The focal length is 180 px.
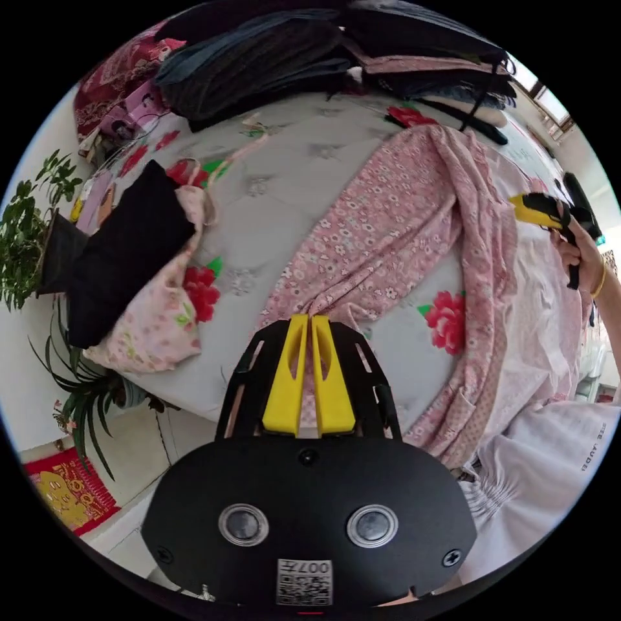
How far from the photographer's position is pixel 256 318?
228 mm

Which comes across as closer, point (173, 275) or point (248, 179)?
point (173, 275)

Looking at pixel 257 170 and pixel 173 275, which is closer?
pixel 173 275

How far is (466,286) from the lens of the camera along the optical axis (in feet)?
0.661

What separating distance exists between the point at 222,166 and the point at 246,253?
0.195m

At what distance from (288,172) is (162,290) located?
0.247m

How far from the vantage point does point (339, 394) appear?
7.2cm

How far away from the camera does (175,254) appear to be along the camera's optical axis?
19.0cm

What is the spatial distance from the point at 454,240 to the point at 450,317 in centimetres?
11.4

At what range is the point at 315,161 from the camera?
0.761 feet

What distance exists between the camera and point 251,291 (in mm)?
229

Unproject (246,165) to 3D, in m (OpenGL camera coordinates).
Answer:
(-0.113, 0.255, -0.232)

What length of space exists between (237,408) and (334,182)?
0.295 metres

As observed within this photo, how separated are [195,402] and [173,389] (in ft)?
0.140

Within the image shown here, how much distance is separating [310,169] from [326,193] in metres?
0.059

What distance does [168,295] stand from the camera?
0.176m

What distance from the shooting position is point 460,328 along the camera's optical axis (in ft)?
0.675

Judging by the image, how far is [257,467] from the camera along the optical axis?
42 mm

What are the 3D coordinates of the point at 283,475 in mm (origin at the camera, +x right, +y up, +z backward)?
(-9, -46, -40)

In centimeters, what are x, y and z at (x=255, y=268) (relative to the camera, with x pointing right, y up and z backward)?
(-7.6, 6.3, -22.8)
